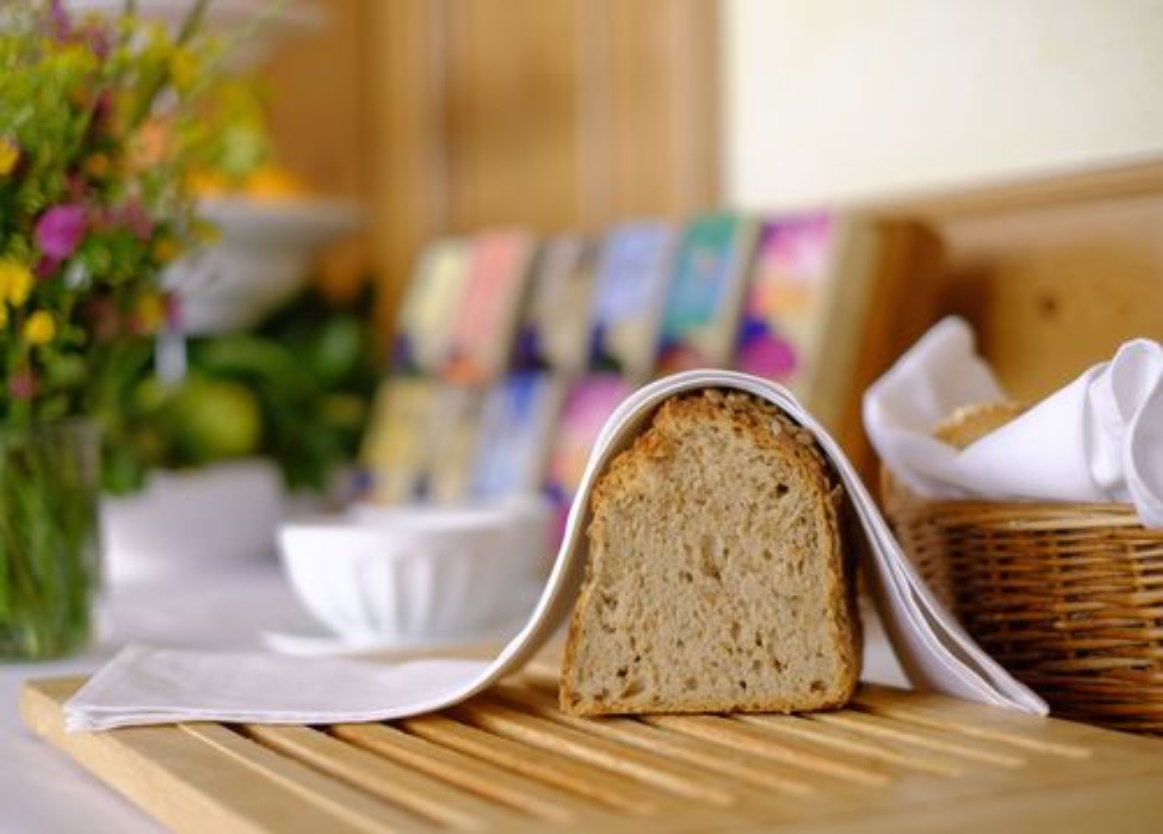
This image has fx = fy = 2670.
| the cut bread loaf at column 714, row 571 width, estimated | 0.10 metres |
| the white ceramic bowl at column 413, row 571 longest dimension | 0.12 metres |
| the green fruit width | 0.07 metres |
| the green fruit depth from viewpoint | 1.86 metres |
